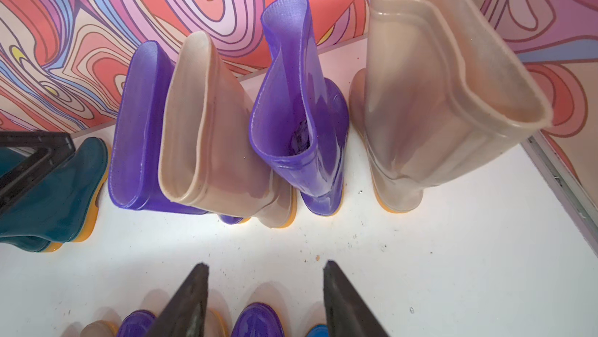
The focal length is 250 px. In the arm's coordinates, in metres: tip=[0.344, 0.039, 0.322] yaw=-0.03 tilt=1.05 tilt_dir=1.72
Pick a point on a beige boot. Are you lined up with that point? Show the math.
Beige boot: pixel (448, 101)
Where the gripper would land if lowered straight down: (333, 295)
Error right in the image ≈ 0.106 m
Error up in the image ≈ 0.095 m
Image right, in the arm's axes = (cos(yaw), sin(yaw)) = (cos(-0.03), sin(-0.03)) = (1.000, -0.030)
Image up, in the arm's axes = (-sin(yaw), cos(yaw)) = (0.030, 1.000)
Move = error right × image right + error up × image up = 0.106 × (1.000, -0.030) + 0.095 × (0.030, 1.000) = (0.109, 0.092) m
New position = tip + move = (0.344, 0.039) + (0.109, 0.092) = (0.453, 0.131) m
Length of the move = √(0.109² + 0.092²) = 0.143 m
Lined up (within 0.02 m)? 0.143 ≥ 0.02, so no
